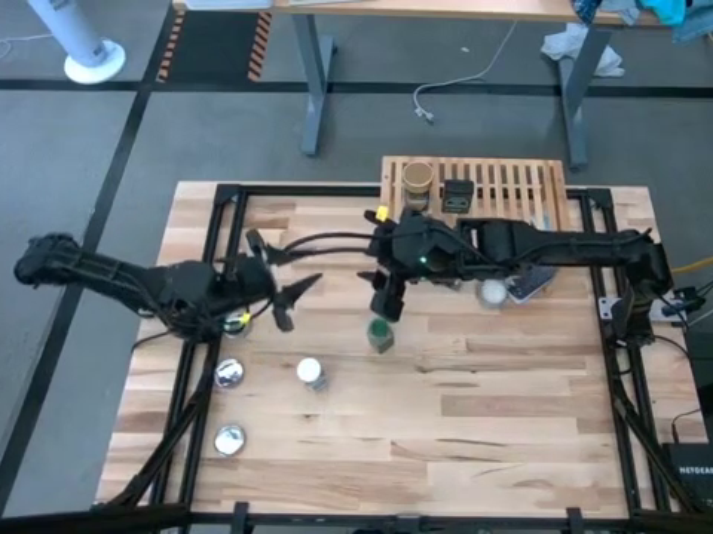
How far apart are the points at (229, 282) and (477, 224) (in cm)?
41.4
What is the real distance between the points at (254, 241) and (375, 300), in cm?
25.2
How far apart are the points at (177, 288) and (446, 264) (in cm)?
39.4
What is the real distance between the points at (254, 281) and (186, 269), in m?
0.099
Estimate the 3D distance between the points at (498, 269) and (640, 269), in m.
0.210
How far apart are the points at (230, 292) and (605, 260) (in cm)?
57.1
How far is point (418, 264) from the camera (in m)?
0.676
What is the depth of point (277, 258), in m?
0.805
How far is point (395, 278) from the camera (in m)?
0.722
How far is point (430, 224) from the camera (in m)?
0.596
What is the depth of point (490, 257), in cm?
61.3
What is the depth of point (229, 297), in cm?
76.8
